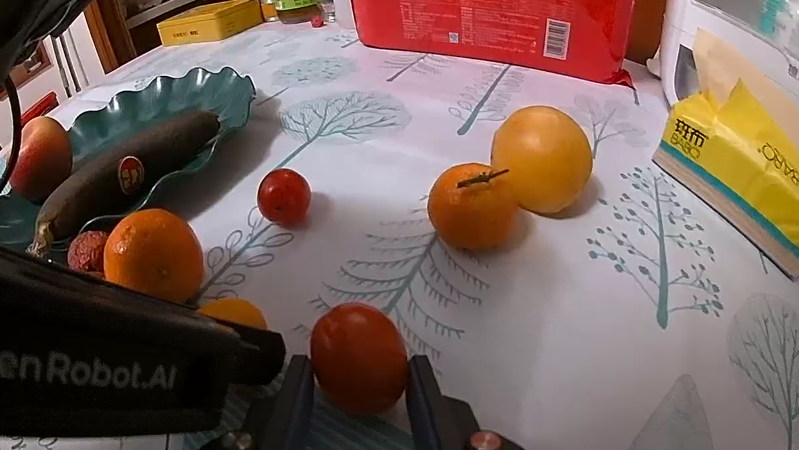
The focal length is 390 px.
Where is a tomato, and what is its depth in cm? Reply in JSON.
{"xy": [358, 357], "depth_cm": 11.2}
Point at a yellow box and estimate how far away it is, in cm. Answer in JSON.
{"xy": [209, 23], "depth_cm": 49.5}
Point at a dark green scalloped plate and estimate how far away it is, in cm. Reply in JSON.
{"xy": [223, 93], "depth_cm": 29.3}
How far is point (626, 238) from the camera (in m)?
0.17
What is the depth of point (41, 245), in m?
0.16
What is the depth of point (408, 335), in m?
0.15
